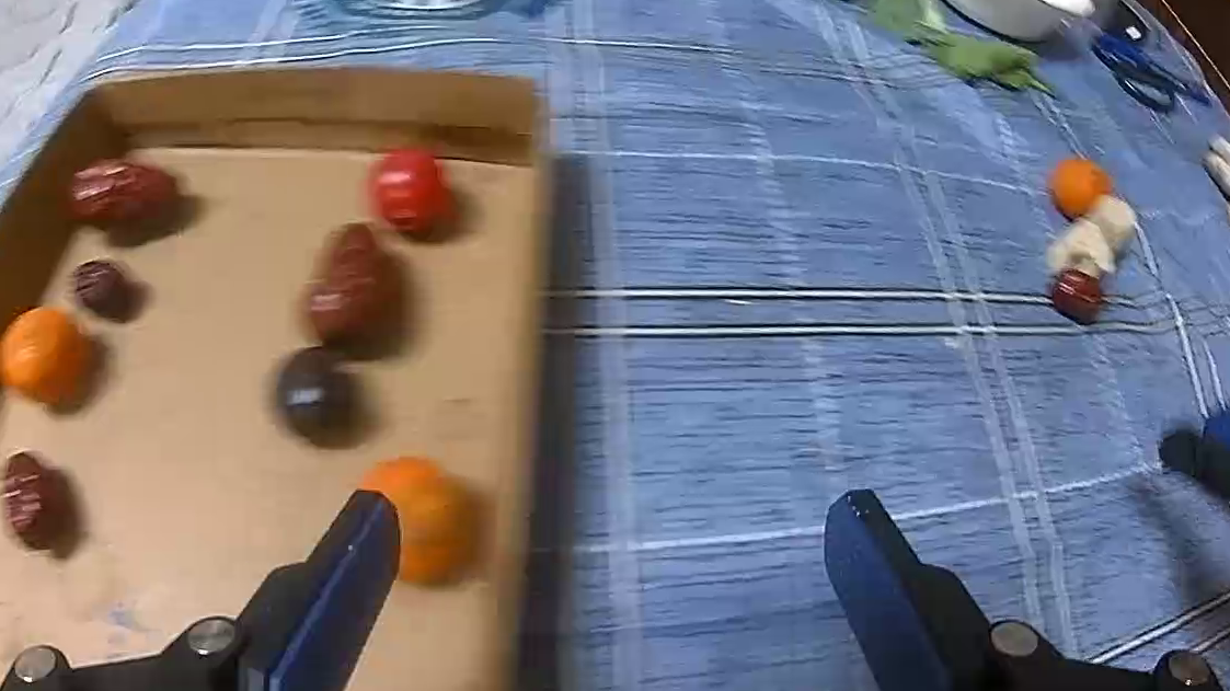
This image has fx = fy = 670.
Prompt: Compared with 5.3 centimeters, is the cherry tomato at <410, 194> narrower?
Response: yes

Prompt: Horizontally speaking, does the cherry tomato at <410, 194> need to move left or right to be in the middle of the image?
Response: right

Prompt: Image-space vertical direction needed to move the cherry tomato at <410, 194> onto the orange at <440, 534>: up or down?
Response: down

